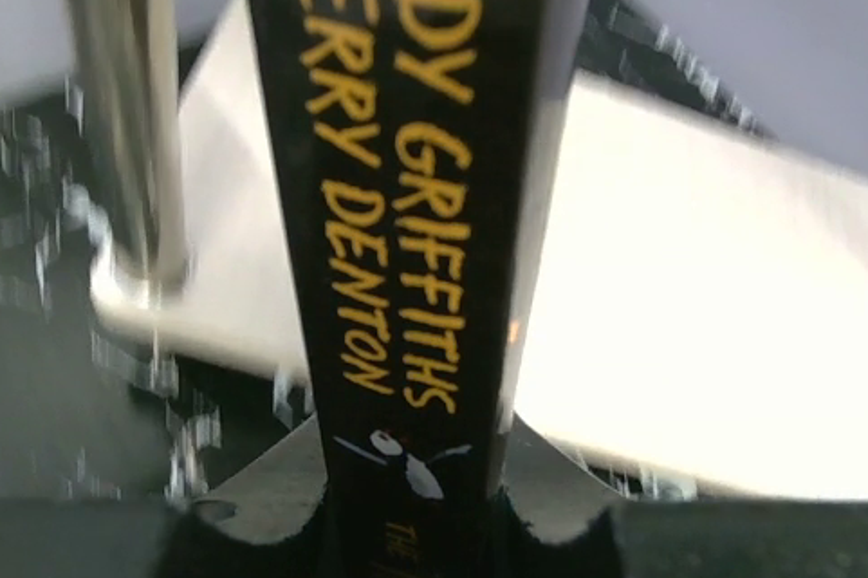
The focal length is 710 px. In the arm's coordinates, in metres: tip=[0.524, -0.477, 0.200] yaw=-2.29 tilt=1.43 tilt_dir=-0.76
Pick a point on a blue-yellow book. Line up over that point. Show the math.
Blue-yellow book: at (397, 125)
Where the gripper would land: (344, 516)
Offset right in the picture ≈ -0.027 m, ignoring height (the point only appears right of the landing spot because of the viewpoint)
Offset up in the picture ≈ -0.027 m, ignoring height (the point only appears above the landing spot because of the viewpoint)
Picture right, in the arm's axes = (cos(yaw), sin(yaw)) = (cos(-2.29), sin(-2.29)) = (-0.659, -0.752)
Picture up, in the arm's axes = (-sin(yaw), cos(yaw)) = (0.752, -0.659)
Move = offset right * picture right + offset up * picture up = -0.027 * (-0.659, -0.752) + (-0.027) * (0.752, -0.659) = (-0.003, 0.038) m
New position = tip + move = (0.524, -0.477) + (-0.003, 0.038) = (0.521, -0.439) m
Distance to move = sqrt((-0.003)^2 + 0.038^2) = 0.038 m
Already lined up (within 0.02 m)? 0.038 >= 0.02, so no
